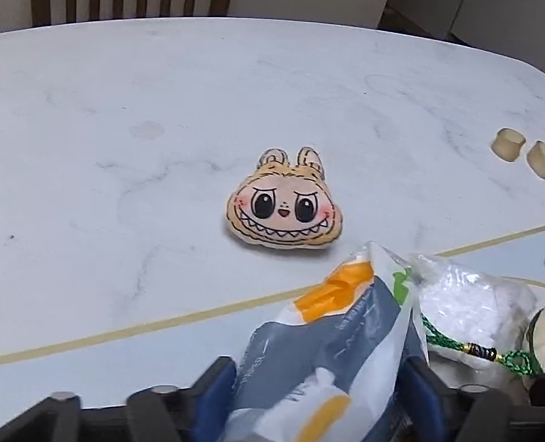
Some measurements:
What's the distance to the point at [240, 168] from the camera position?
26.3 centimeters.
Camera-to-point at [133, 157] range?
25.3 centimeters.
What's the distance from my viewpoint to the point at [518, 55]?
208.6 centimeters.
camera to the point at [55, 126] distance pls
26.1 centimeters.
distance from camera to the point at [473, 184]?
30.4 centimeters.
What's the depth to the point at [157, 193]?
23.7 centimeters.
